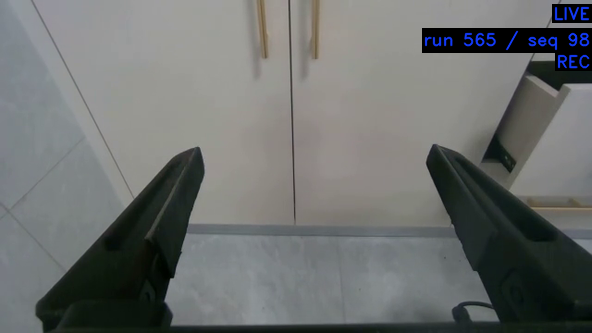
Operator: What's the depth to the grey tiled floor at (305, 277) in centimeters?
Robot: Approximately 78 cm.
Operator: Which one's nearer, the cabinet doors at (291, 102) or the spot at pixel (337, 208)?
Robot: The cabinet doors at (291, 102) is the nearer one.
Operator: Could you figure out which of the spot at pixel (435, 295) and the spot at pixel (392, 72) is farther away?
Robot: The spot at pixel (435, 295) is the farther one.
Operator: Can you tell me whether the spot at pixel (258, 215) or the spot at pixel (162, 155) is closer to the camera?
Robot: Closer: the spot at pixel (162, 155)
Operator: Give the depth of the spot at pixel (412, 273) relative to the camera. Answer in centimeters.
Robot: 79 cm.
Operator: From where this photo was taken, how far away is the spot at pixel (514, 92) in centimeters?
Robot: Roughly 53 cm.
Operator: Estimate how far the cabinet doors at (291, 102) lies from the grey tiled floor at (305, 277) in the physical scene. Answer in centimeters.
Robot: Approximately 47 cm.
